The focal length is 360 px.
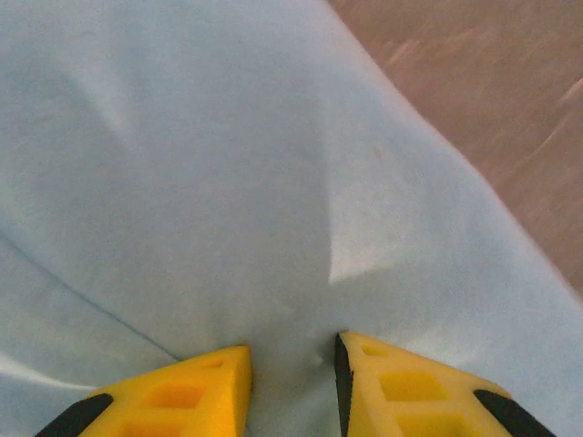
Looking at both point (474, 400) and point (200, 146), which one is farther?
point (200, 146)

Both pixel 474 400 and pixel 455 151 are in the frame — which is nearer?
pixel 474 400

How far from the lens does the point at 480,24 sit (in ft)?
0.320

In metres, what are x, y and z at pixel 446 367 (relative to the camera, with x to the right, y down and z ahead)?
(0.032, 0.030, 0.071)

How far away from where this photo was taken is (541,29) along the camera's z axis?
100 mm

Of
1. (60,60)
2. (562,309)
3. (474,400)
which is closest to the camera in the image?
(474,400)

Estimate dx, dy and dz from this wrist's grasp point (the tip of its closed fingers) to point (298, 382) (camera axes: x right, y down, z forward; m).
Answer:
(0.002, 0.009, 0.002)

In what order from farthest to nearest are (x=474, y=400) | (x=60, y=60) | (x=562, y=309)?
(x=562, y=309) → (x=60, y=60) → (x=474, y=400)

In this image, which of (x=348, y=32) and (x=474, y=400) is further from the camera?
(x=348, y=32)

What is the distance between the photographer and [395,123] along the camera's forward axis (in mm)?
97

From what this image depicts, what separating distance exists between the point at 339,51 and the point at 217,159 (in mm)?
43

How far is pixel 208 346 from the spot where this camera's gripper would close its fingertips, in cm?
2.2

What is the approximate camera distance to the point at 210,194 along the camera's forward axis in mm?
92

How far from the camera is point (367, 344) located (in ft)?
0.276

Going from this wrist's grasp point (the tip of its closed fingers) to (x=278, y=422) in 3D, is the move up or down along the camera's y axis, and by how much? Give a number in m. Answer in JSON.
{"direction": "down", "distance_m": 0.020}

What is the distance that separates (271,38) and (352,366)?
3.17 inches

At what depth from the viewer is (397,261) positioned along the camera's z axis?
9.9 cm

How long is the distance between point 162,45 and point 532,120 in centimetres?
10.3

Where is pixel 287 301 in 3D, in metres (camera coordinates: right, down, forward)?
(0.000, 0.022, 0.096)

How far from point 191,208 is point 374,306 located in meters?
0.056

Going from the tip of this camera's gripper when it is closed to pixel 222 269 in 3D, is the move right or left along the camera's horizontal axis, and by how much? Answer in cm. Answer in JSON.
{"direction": "left", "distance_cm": 1.8}

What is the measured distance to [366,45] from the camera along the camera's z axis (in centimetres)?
9.4

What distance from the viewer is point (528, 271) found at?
104mm

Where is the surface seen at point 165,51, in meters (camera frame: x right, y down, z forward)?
(-0.030, -0.042, 0.089)

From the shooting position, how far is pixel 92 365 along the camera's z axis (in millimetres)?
92

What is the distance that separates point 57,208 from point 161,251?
2.7 centimetres

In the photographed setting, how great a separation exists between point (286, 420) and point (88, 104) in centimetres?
9.6
